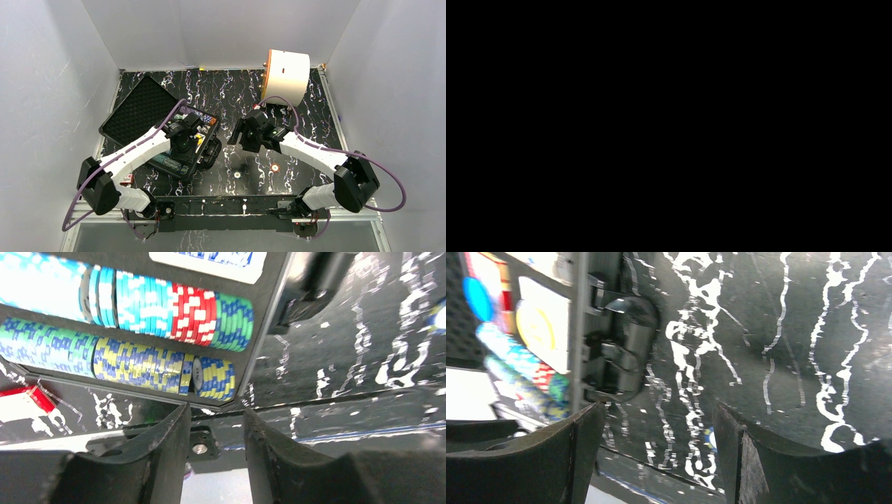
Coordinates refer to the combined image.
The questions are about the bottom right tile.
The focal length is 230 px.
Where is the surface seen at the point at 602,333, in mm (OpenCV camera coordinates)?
(-75, -51, 253)

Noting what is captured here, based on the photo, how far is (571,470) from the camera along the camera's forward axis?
3.82 inches

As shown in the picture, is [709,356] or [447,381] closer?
[709,356]

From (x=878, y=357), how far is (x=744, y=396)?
10.1cm

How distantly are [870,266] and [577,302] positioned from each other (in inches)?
8.83

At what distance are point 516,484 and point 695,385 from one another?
0.196 metres

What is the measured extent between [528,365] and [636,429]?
0.168 metres

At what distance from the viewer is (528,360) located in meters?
0.295

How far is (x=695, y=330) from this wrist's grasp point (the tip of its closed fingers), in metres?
0.101

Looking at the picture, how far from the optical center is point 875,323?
0.487 feet

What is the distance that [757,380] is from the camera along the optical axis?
0.677ft

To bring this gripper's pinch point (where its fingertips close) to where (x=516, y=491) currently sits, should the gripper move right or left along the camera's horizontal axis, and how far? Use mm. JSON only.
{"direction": "left", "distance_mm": 35}

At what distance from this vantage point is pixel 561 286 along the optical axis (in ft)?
0.712

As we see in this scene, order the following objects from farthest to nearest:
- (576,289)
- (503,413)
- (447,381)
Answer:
(503,413) → (447,381) → (576,289)

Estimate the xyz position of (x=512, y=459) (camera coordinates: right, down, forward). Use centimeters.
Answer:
(-4.3, 2.2, 6.1)

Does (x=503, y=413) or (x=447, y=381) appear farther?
(x=503, y=413)

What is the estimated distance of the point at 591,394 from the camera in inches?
10.90

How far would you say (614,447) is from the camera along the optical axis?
1.254 ft

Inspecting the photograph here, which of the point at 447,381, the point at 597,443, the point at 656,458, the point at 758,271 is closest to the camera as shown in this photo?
the point at 597,443

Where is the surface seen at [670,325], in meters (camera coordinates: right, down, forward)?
(0.001, -0.056, 0.232)

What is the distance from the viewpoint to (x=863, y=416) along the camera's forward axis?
0.567ft

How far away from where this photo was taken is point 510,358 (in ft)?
0.996

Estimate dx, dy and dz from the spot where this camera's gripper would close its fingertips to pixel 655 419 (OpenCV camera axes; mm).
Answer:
(-11, 34, 151)

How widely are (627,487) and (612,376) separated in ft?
0.730

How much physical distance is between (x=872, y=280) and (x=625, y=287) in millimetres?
205

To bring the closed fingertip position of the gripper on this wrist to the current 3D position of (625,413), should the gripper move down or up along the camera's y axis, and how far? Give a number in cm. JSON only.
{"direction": "down", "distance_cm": 3.0}

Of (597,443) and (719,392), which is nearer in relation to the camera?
(597,443)
